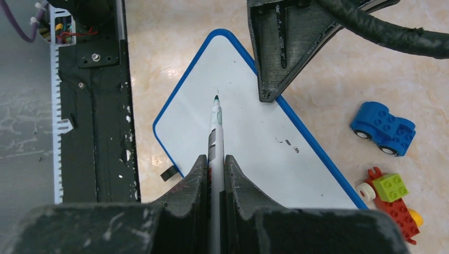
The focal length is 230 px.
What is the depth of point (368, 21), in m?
0.095
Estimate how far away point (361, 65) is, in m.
0.409
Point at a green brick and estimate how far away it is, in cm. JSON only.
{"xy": [392, 190], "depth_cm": 32.8}
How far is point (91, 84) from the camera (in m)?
0.390
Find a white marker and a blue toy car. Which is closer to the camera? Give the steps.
White marker: at (215, 158), depth: about 12.7 cm
Blue toy car: at (382, 128), depth: about 35.3 cm
Compare the depths: 12.7 < 35.3
Closer: white marker
